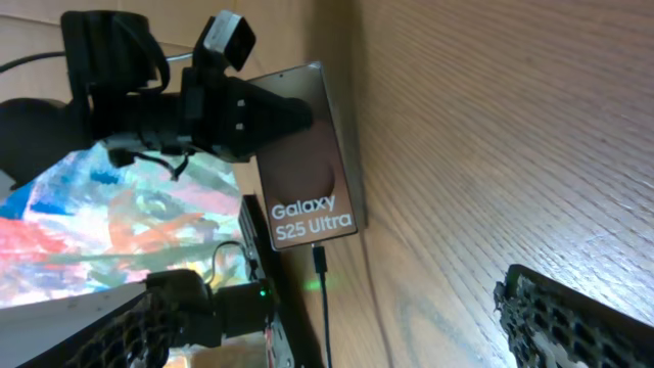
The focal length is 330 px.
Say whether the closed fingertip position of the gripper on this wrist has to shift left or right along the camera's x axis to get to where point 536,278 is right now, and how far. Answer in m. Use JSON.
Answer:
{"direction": "right", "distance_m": 0.054}

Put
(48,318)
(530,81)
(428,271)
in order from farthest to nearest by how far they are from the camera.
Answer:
(48,318), (428,271), (530,81)

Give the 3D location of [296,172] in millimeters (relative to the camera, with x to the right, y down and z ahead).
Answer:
(-24, -9, 297)

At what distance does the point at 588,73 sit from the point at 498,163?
0.06 m

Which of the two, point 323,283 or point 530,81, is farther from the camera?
point 323,283

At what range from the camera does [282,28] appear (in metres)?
0.47

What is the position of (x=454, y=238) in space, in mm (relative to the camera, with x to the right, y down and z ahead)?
(80, 35, 204)

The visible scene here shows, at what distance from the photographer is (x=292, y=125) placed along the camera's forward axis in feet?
0.94

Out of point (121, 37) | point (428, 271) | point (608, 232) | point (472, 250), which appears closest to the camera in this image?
point (608, 232)

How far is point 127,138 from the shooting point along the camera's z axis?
11.55 inches

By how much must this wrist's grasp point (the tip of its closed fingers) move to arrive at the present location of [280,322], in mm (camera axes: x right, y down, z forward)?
(-51, 131, 296)

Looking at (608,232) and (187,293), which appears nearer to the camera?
(608,232)

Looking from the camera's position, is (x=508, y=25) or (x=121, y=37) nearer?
(x=508, y=25)

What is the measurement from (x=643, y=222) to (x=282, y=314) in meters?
0.35

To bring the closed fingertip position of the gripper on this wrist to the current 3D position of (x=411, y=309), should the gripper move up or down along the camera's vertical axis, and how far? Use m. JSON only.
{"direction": "down", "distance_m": 0.056}

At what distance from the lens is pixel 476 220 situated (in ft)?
0.62

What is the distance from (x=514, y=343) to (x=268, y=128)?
0.24 metres

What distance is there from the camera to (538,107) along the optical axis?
161 mm

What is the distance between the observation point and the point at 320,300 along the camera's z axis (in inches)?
14.43

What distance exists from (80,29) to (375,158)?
10.81 inches

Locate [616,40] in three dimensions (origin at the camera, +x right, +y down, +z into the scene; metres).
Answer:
(0.119, -0.058, 0.134)

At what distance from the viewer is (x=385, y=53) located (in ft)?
0.86

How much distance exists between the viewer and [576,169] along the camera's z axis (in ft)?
0.48

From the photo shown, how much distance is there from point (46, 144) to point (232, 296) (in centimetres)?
24.7

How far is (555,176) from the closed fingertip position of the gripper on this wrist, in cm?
12.9

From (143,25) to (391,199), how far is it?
273 millimetres

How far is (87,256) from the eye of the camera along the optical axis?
96.5cm
